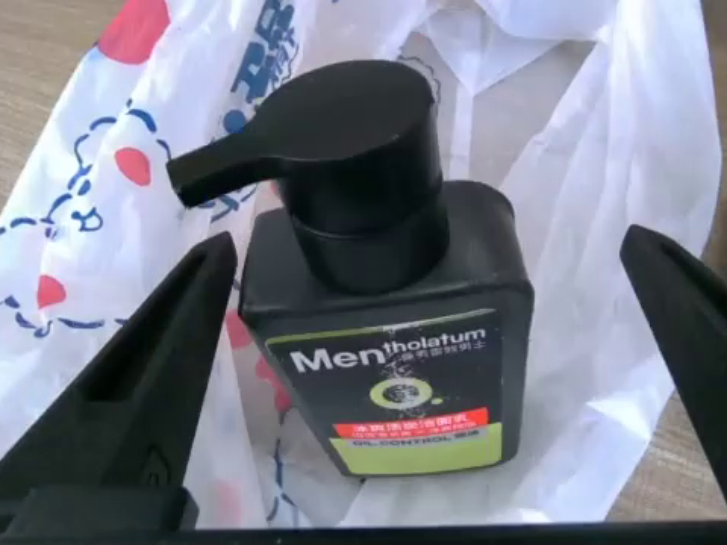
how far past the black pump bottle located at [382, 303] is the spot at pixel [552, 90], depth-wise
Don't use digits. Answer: four inches
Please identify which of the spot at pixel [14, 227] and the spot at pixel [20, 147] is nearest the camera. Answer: the spot at pixel [14, 227]
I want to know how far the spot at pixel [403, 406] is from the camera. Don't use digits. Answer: five inches
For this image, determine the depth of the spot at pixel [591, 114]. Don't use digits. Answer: eight inches
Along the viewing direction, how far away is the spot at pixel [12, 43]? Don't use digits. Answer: fourteen inches
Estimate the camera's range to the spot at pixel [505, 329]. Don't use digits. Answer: four inches
